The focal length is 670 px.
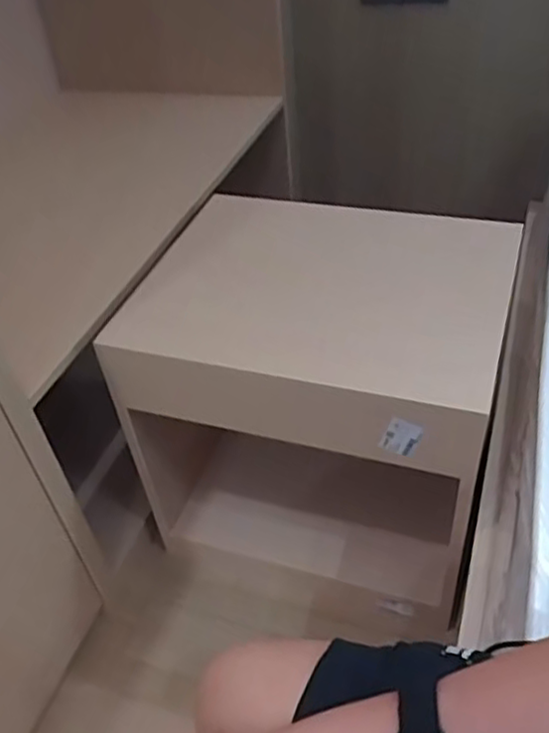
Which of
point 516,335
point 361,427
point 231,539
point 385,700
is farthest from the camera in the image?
point 231,539

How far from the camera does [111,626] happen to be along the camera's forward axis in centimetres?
112.9

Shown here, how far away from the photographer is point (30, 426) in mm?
872

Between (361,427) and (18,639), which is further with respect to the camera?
(18,639)

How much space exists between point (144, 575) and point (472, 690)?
2.967 ft

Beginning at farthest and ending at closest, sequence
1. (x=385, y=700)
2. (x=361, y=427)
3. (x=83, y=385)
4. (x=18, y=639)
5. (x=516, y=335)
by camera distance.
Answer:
1. (x=83, y=385)
2. (x=516, y=335)
3. (x=18, y=639)
4. (x=361, y=427)
5. (x=385, y=700)

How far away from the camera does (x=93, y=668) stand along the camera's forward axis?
107.7cm

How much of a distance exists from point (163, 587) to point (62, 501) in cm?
30.7

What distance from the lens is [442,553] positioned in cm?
109.1

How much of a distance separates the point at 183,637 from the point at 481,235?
82.9 centimetres

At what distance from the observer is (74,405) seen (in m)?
1.477

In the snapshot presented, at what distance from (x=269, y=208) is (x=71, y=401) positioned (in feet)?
2.101

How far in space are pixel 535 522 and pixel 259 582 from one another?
64.2 cm

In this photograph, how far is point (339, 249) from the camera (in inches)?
46.66

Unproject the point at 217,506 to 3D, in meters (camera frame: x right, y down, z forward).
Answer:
(-0.098, 0.242, 1.159)

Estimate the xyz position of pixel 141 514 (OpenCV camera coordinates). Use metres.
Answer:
(-0.248, 0.277, 1.246)

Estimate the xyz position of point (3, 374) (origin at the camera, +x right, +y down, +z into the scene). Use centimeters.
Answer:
(-32.6, 1.0, 80.6)

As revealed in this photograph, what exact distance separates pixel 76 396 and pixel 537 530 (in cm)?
107.6

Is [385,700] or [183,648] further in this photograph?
[183,648]

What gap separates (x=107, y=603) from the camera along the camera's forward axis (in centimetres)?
115.5

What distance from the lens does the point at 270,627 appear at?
3.721 feet

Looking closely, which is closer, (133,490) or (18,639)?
(18,639)

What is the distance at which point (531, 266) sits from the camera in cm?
105.4
